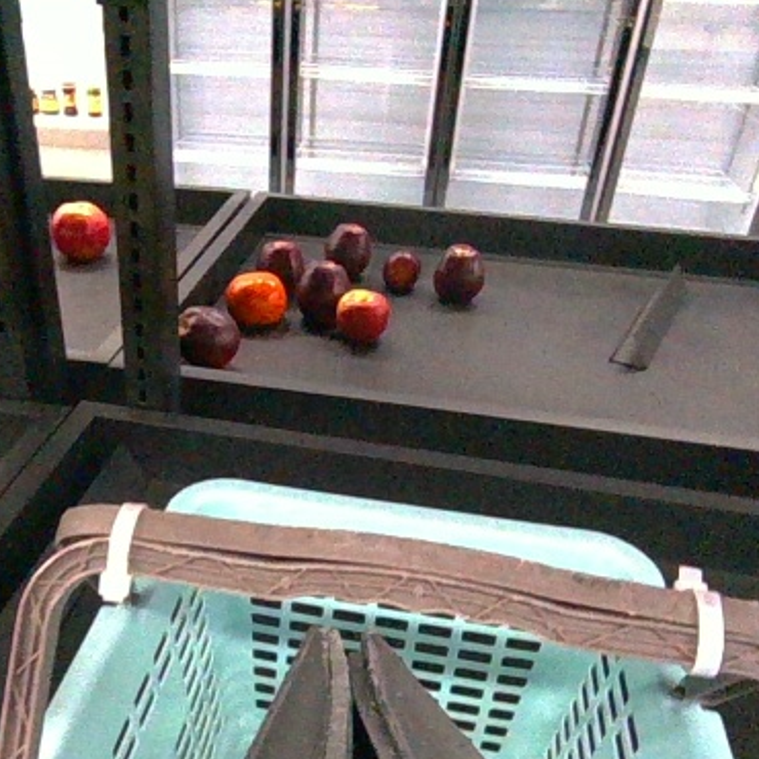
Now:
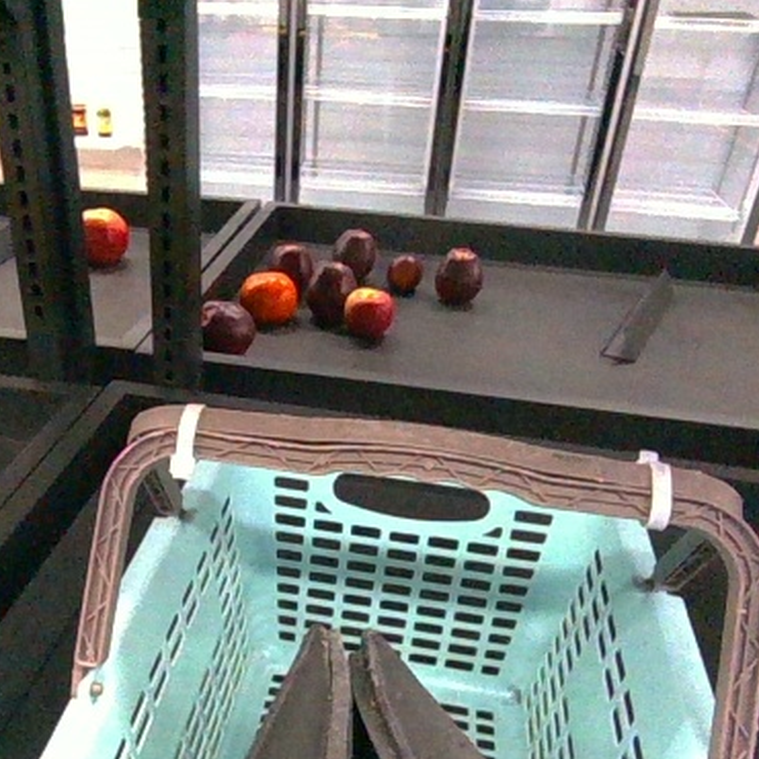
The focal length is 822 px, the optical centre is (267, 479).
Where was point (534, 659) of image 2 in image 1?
[540, 738]
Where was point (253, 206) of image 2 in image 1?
[241, 197]
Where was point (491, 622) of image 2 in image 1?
[492, 696]
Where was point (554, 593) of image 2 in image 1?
[563, 670]
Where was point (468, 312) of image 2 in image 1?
[469, 313]
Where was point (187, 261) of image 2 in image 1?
[159, 271]
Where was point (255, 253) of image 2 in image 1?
[242, 249]
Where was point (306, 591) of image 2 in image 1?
[285, 659]
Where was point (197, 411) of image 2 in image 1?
[135, 514]
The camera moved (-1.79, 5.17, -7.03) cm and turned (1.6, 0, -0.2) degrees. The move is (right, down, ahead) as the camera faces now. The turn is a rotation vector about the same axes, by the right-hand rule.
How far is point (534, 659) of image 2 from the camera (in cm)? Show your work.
In image 1: (540, 738)
Lens distortion: small
With the camera's turn undone = (540, 738) rotated by (-1.6, 0, 0.2) degrees = (542, 764)
Parallax in y = 764 - 659 = 105 px
Pixels from centre = 764 - 479 = 285 px
Depth = (focal length * move down - pixels from centre * move ahead) / parallax = (822 * 5.17 - 285 * (-7.03)) / 105 = (4249.74 - (-2003.55)) / 105 = 6253.29 / 105 = 59.6 cm
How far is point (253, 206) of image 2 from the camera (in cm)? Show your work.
In image 1: (241, 197)
Lens distortion: small
With the camera's turn undone = (241, 197) rotated by (-1.6, 0, 0.2) degrees = (242, 222)
Parallax in y = 222 - 206 = 16 px
Pixels from centre = 222 - 479 = -257 px
Depth = (focal length * move down - pixels from centre * move ahead) / parallax = (822 * 5.17 - (-257) * (-7.03)) / 16 = (4249.74 - 1806.71) / 16 = 2443.03 / 16 = 152.7 cm
